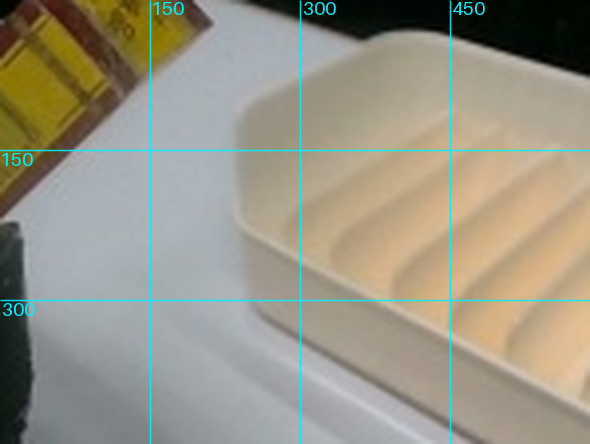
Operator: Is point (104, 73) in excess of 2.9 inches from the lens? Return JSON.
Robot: {"estimate": true}
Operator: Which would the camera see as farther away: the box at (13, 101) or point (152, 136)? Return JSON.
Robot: {"estimate": "point (152, 136)"}
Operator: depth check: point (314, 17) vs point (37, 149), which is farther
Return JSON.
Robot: {"estimate": "point (314, 17)"}
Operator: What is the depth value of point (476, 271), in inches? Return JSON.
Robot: {"estimate_in": 13.4}
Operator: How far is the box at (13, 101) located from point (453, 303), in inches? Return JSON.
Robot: {"estimate_in": 7.6}
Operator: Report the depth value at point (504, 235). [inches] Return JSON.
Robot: {"estimate_in": 13.8}
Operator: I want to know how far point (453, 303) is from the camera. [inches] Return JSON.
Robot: {"estimate_in": 12.1}
